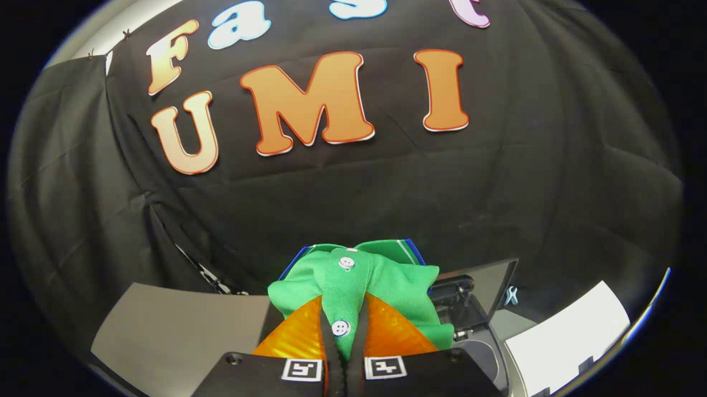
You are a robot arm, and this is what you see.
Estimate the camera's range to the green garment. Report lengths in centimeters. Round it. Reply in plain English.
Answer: I'd say 14 centimeters.
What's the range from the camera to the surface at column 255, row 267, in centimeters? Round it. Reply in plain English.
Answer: Close to 101 centimeters.
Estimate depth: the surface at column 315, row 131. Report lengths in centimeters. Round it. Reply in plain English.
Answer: Its depth is about 72 centimeters.
